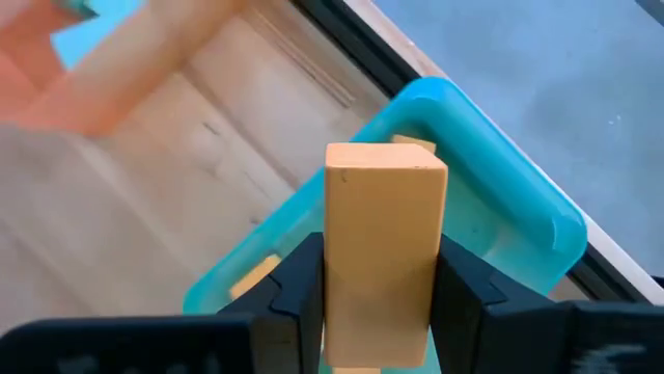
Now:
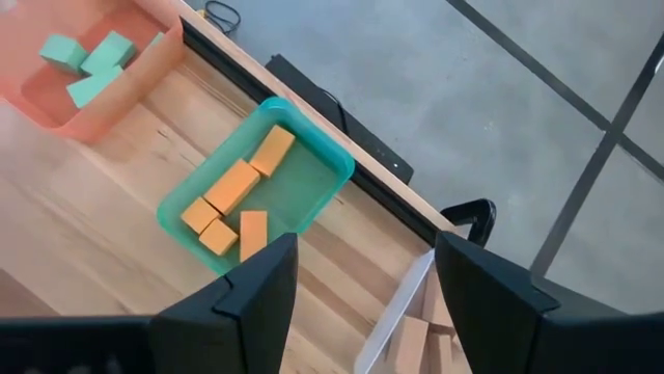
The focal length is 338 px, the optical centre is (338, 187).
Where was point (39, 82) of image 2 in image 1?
[25, 26]
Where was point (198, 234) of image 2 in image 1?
hidden
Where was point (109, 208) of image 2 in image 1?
[118, 250]
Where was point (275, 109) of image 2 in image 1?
[419, 100]
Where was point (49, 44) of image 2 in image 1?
out of view
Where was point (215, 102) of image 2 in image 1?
[301, 75]
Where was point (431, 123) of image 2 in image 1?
[535, 107]
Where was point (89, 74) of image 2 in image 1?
[98, 15]
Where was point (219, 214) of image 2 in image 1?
hidden
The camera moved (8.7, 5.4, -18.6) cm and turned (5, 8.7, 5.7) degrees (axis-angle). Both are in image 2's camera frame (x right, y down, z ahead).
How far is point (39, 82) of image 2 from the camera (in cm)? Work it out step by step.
Match in image 1: (25, 26)
Lens distortion: small
Without the rotation = (25, 26) rotated by (-5, -8.7, -5.7) degrees = (-88, 74)
Disparity in x = -88 - 39 = -127 px
Pixels from centre = -88 - 338 = -426 px
Depth = (focal length · move right - pixels from centre · move ahead) / disparity = (338 · 8.7 - (-426) · (-18.6)) / (-127) = (2940.6 - 7923.6) / (-127) = -4983 / (-127) = 39.2 cm
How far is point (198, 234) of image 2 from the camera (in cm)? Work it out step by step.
Match in image 1: hidden, so can't triangulate
Estimated depth ≈ 37.3 cm
